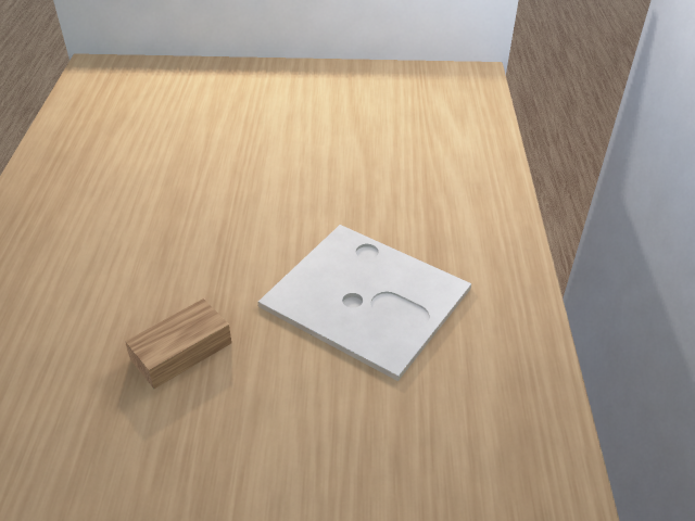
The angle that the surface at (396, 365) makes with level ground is 1 deg.
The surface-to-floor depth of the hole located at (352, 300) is 0.3 inches.
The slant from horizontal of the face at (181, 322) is 0 deg.
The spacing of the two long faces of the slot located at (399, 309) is 1.7 inches.
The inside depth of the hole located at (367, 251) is 0.2 inches.
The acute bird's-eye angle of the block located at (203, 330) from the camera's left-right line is 40 deg.
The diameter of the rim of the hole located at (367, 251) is 1.2 inches.
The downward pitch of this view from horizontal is 43 deg.
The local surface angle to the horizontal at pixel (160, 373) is 90 deg.
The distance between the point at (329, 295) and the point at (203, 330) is 6.7 inches.
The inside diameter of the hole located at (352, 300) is 1.0 inches.
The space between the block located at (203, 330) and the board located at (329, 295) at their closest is 2.4 inches.
